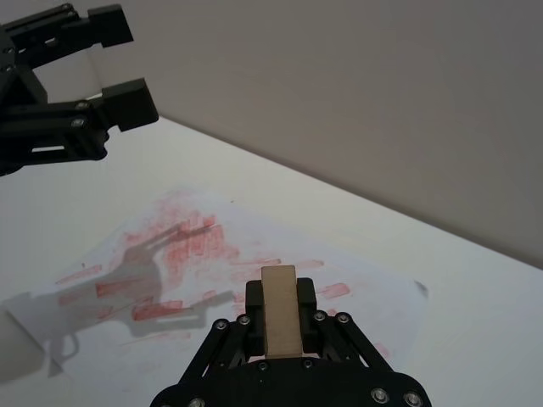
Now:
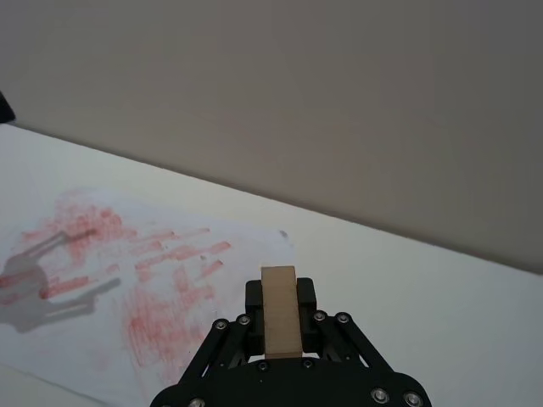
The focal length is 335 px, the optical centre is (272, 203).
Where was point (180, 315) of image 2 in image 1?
hidden
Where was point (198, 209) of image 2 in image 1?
[310, 232]
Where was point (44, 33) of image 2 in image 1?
[166, 20]
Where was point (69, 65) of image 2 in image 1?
[185, 55]
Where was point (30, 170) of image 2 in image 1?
[139, 163]
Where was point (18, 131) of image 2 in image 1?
hidden
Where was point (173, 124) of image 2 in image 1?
[290, 126]
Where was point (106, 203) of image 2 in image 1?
[209, 210]
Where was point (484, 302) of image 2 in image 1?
out of view
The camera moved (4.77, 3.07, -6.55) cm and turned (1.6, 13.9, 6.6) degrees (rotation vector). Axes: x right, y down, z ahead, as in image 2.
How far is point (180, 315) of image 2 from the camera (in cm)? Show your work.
Match in image 1: hidden, so can't triangulate
Depth: about 29.1 cm
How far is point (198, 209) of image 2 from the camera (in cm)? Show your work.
Match in image 1: (310, 232)
Lens distortion: small
With the camera's turn undone = (310, 232) rotated by (-1.6, -13.9, -6.6) degrees = (232, 242)
Shift in x = 232 - 198 = 34 px
Pixels from centre = 232 - 272 = -40 px
Depth = (focal length * move right - pixels from centre * move ahead) / shift = (335 * 4.77 - (-40) * (-6.55)) / 34 = (1597.95 - 262) / 34 = 1335.95 / 34 = 39.3 cm
